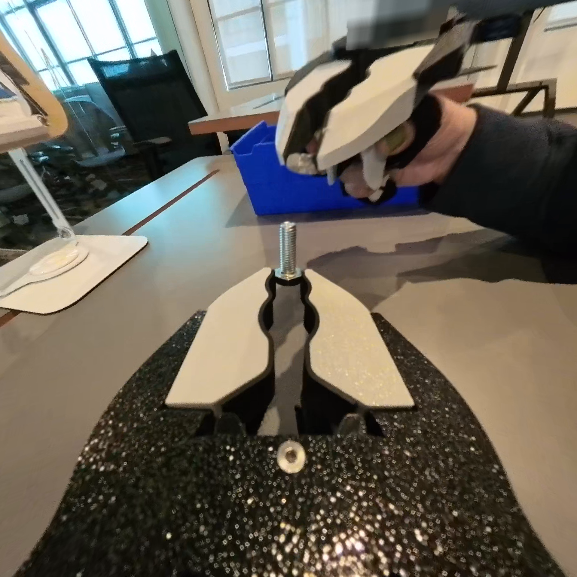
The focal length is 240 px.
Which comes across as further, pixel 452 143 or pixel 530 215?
pixel 530 215

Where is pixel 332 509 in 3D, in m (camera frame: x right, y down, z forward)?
(0.008, 0.039, 0.043)

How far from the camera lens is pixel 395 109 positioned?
107 millimetres

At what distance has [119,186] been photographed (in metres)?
2.870

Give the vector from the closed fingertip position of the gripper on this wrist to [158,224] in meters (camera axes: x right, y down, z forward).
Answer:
(-0.232, -0.104, 0.287)

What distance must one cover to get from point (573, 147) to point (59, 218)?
62.0cm

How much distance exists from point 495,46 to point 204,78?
351.6cm

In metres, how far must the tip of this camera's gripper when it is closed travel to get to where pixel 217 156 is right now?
0.778

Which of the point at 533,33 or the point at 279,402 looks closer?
the point at 279,402

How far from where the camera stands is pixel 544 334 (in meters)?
0.178

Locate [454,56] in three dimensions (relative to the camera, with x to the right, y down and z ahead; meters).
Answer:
(0.078, -0.109, 0.113)

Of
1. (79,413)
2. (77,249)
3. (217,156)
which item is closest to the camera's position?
(79,413)

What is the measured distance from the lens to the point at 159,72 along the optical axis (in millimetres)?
1218

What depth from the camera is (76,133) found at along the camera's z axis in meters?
2.619

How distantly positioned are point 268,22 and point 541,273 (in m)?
4.384

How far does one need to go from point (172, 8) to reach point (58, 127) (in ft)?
14.037

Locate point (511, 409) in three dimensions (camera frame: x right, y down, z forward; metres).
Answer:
(0.135, 0.073, 0.146)

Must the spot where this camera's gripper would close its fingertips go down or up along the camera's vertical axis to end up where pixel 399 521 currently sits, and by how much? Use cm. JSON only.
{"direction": "down", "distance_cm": 4.9}

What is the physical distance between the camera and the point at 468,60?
2.671 metres

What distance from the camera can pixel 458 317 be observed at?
0.200 metres

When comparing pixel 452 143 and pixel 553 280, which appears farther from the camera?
pixel 553 280

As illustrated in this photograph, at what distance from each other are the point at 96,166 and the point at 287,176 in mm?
3328

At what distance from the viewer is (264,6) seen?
295.4cm

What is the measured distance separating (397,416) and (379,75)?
0.145 m

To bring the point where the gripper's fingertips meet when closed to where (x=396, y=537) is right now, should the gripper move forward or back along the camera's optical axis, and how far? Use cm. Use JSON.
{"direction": "back", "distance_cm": 10.4}

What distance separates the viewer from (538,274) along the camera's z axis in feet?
0.725

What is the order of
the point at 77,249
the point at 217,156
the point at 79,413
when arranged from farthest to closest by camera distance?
1. the point at 217,156
2. the point at 77,249
3. the point at 79,413
